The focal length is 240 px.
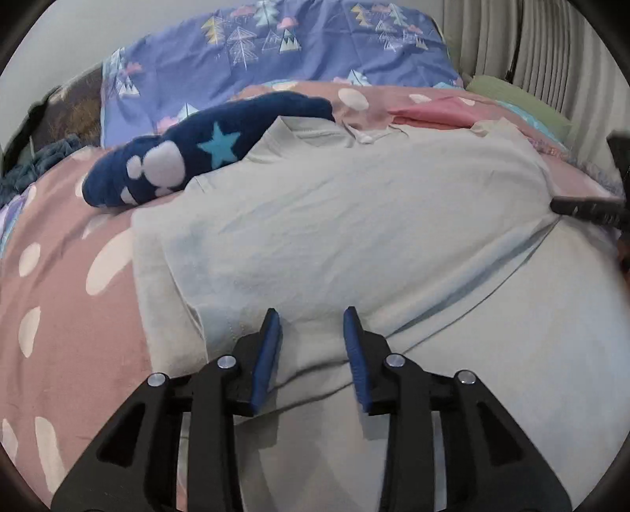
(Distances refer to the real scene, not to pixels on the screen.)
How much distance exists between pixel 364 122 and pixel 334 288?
1.334 ft

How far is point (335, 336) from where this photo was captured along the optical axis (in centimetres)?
10.2

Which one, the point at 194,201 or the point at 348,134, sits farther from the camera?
the point at 348,134

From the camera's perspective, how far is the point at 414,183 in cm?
16.8

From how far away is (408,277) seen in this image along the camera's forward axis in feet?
0.38

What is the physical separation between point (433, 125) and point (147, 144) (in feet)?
1.48

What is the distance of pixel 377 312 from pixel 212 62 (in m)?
0.90

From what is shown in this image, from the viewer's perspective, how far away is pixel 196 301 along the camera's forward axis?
0.345 feet

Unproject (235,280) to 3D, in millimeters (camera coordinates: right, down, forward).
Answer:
(-38, 12, 118)

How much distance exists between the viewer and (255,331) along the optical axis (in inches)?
4.04

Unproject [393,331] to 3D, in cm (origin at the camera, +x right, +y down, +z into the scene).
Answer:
(3.7, 3.4, 10.1)

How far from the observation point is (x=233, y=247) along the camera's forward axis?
0.439ft

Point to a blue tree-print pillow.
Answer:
(276, 47)

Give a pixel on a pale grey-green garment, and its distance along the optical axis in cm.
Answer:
(354, 221), 14.3 cm

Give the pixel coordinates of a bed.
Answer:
(71, 315)

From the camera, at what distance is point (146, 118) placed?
0.54m

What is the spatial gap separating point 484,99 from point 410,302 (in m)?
0.84

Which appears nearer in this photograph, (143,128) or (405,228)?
(405,228)

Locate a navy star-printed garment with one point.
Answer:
(205, 154)

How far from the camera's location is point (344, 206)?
0.502ft

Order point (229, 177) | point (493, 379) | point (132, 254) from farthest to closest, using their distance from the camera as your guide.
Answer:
point (229, 177) > point (132, 254) > point (493, 379)
